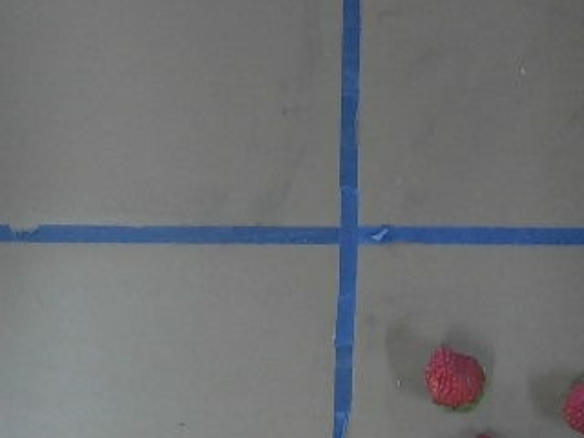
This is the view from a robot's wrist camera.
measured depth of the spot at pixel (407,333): 48.4cm
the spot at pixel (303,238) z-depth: 47.8cm
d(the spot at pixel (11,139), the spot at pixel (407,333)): 24.7cm
